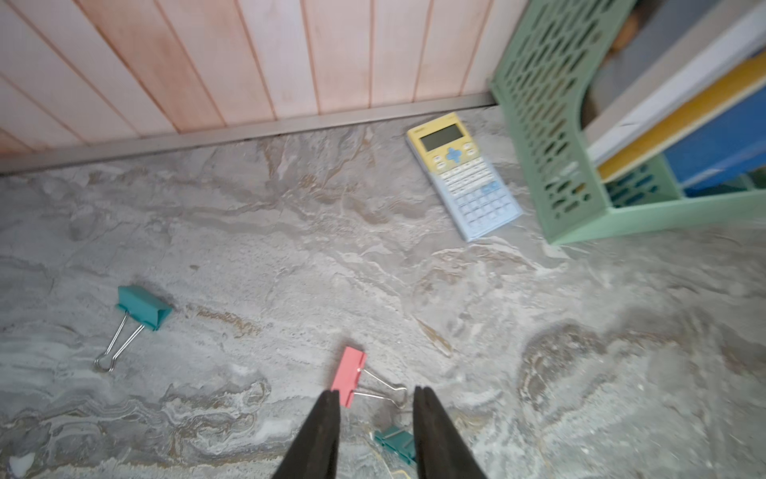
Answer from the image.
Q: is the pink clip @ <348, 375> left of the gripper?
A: yep
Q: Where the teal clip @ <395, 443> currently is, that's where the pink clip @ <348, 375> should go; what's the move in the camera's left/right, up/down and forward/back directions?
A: right by 4.6cm, down by 4.7cm, back by 2.6cm
